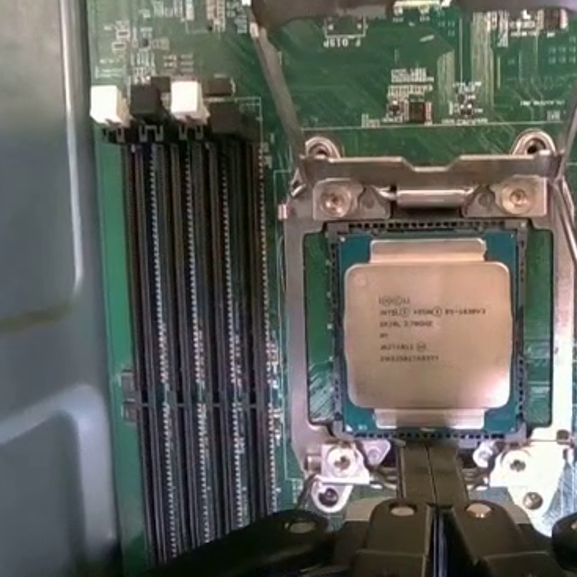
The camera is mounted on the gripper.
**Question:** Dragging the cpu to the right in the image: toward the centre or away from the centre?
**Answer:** away from the centre

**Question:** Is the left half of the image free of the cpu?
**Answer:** yes

